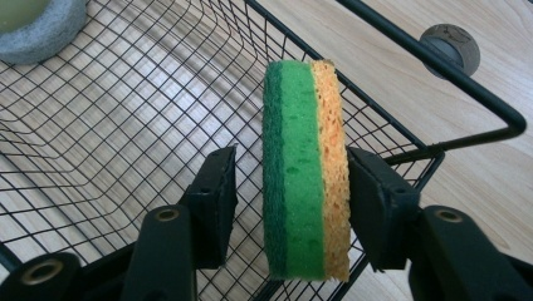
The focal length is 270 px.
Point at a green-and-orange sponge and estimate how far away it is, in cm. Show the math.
Position in the image: (306, 169)
Edge pixels: (306, 63), (306, 280)
Size in pixels = 280 − 63 = 217 px
Actual size ≈ 6.9 cm
Distance = focal length × actual size ÷ size in pixels = 270 × 6.9 ÷ 217 = 8.6 cm
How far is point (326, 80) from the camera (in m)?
0.090
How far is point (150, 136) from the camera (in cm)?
19.1
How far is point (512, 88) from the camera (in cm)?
20.9
